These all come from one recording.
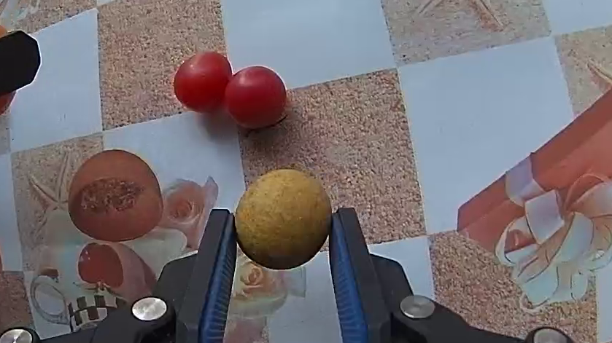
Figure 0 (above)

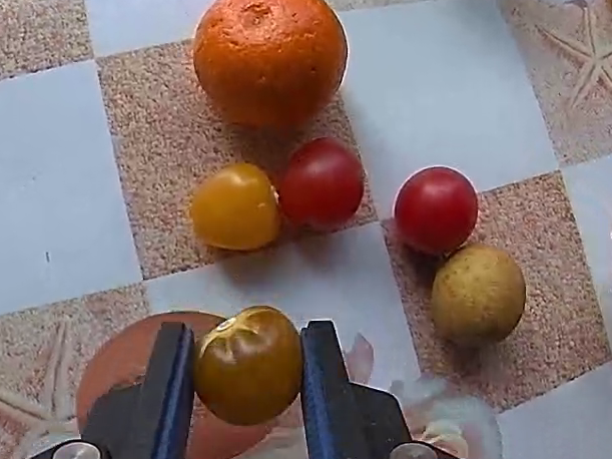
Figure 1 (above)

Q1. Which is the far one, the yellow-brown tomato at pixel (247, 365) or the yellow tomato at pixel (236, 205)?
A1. The yellow tomato

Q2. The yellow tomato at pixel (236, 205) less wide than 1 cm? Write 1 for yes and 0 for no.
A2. 0

